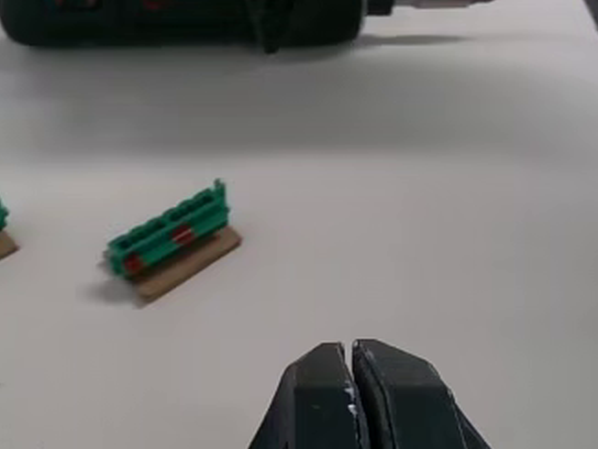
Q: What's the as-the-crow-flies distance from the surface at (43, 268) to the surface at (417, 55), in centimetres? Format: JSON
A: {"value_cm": 19.3}
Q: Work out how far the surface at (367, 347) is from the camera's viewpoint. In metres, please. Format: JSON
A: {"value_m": 0.081}
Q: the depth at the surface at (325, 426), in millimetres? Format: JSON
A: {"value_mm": 67}
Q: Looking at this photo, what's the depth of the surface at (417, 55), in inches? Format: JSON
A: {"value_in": 13.3}
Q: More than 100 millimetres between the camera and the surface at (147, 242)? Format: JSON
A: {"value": true}
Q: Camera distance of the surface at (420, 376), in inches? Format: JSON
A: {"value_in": 2.9}
